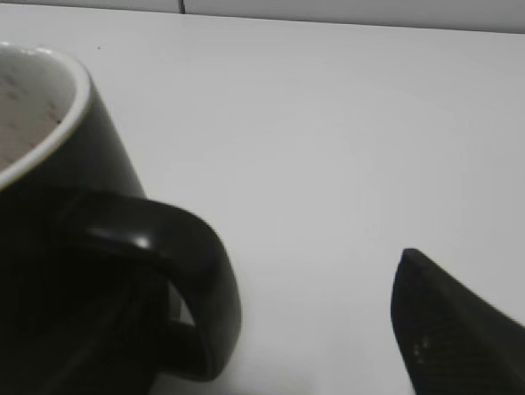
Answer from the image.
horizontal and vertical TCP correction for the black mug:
left by 3.9 cm / up by 2.6 cm
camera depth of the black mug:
9.0 cm
